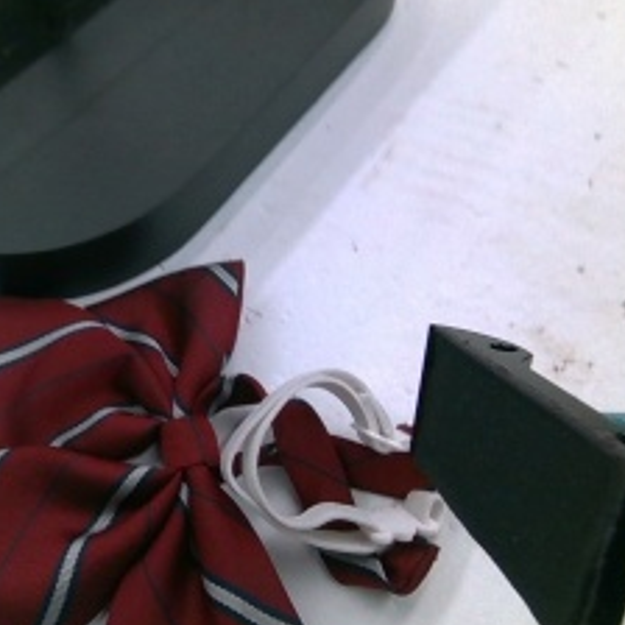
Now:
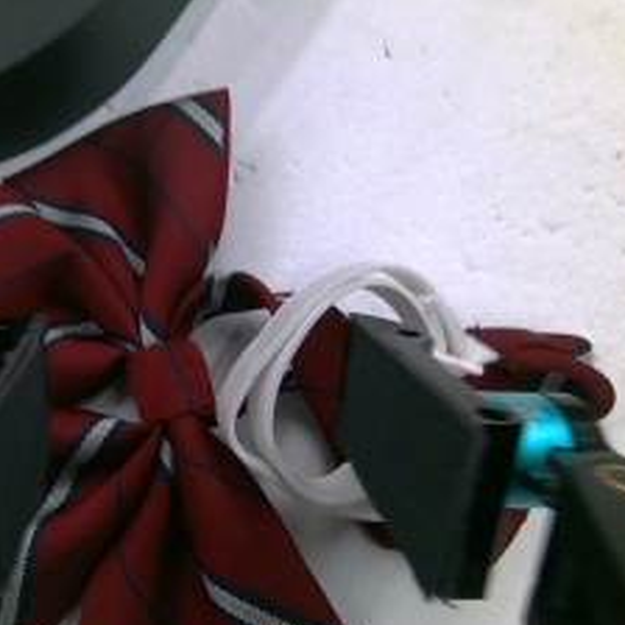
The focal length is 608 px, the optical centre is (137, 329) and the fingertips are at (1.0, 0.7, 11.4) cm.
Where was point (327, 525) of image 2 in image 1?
[299, 552]
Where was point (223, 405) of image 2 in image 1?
[225, 457]
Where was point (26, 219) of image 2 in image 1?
[99, 331]
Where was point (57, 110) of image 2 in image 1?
[127, 265]
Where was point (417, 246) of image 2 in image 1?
[370, 374]
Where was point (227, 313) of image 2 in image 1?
[234, 406]
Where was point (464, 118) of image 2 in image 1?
[406, 293]
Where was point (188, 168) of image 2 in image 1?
[213, 308]
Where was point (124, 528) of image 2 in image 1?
[148, 546]
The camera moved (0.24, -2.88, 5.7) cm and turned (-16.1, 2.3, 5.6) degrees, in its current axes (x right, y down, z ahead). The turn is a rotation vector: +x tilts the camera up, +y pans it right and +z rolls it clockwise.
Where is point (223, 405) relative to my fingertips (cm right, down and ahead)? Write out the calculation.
In image 1: (225, 457)
Lens distortion: small
Without the rotation = (225, 457) rotated by (16.1, -2.3, -5.6) degrees = (202, 276)
Shift in y = 276 - 405 = -129 px
Pixels from centre = 276 - 329 = -53 px
Depth = (focal length × move down - pixels from centre × move ahead) / shift = (608 × (-2.88) - (-53) × 5.7) / (-129) = (-1751.04 - (-302.1)) / (-129) = -1448.94 / (-129) = 11.2 cm
Right of the camera = (x - centre x) × depth / focal length = (223 - 137) × 11.2 / 608 = 1.6 cm
Down from the camera = (y - centre y) × depth / focal length = (405 - 329) × 11.2 / 608 = 1.4 cm
From the fingertips = (right, down, depth) - fingertips = (1.6, 1.4, 11.2) - (1.0, 0.7, 11.4) = (0.6, 0.7, -0.2) cm
Is that point where the fingertips would close? yes
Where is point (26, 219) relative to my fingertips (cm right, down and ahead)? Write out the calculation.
In image 1: (99, 331)
Lens distortion: small
Without the rotation = (99, 331) rotated by (16.1, -2.3, -5.6) degrees = (64, 161)
Shift in y = 161 - 219 = -58 px
Pixels from centre = 161 - 329 = -168 px
Depth = (focal length × move down - pixels from centre × move ahead) / shift = (608 × (-2.88) - (-168) × 5.7) / (-58) = (-1751.04 - (-957.6)) / (-58) = -793.44 / (-58) = 13.7 cm
Right of the camera = (x - centre x) × depth / focal length = (26 - 137) × 13.7 / 608 = -2.5 cm
Down from the camera = (y - centre y) × depth / focal length = (219 - 329) × 13.7 / 608 = -2.5 cm
From the fingertips = (right, down, depth) - fingertips = (-2.5, -2.5, 13.7) - (1.0, 0.7, 11.4) = (-3.5, -3.2, 2.3) cm
Is that point where the fingertips would close? no
